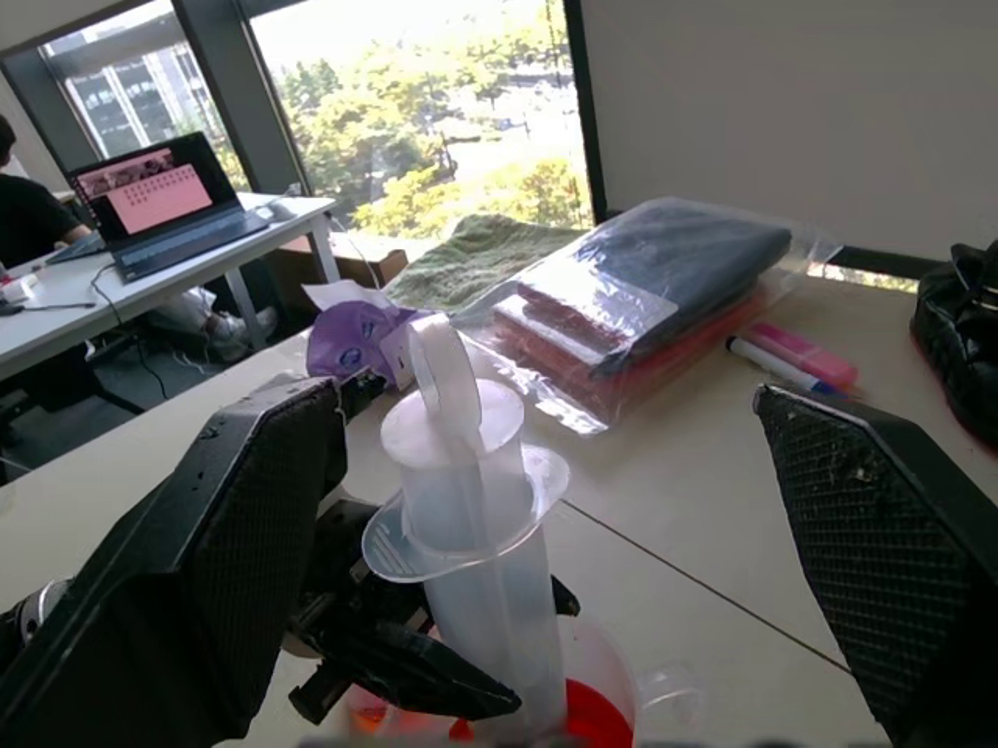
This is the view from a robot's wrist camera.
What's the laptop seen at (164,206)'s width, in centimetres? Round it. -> 33 centimetres
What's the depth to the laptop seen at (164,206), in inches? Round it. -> 60 inches
